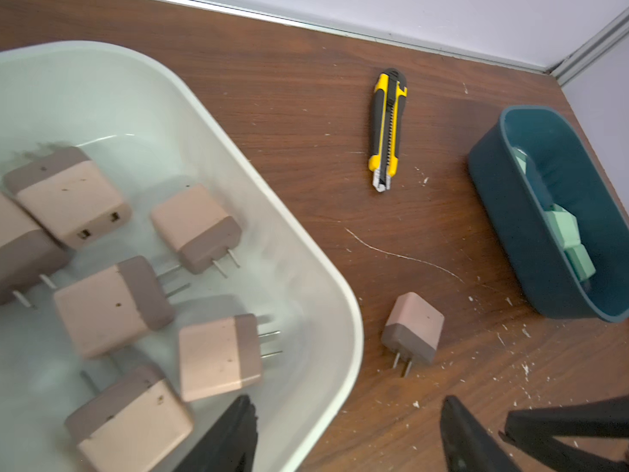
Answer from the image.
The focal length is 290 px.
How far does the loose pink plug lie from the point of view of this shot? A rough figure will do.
9 in
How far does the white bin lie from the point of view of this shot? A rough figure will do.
8 in
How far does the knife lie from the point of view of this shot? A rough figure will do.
13 in
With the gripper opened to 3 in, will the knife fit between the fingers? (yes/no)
yes
